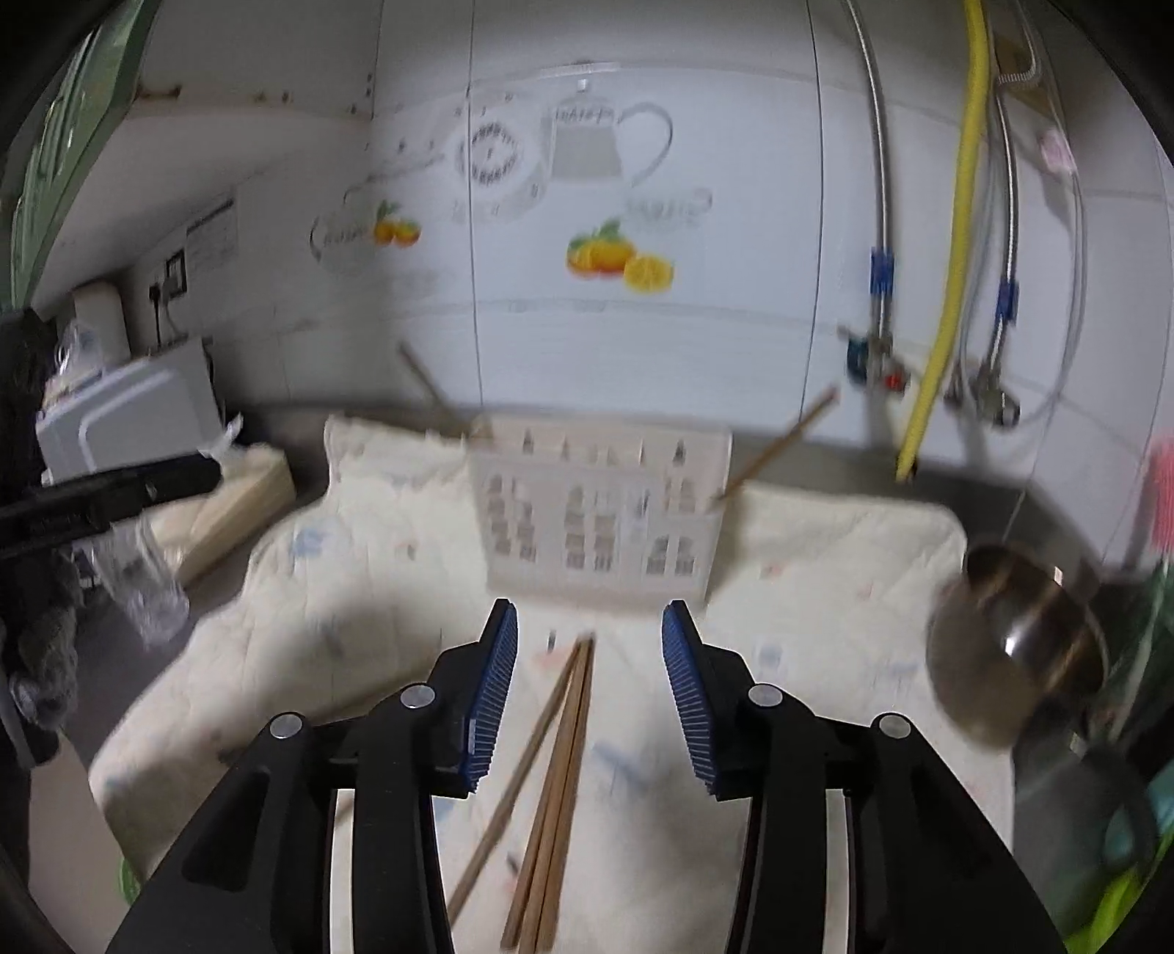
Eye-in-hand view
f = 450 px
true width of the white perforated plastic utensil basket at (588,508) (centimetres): 18
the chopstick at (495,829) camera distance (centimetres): 21
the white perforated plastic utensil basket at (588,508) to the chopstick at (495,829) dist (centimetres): 22
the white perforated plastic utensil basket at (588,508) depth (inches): 13
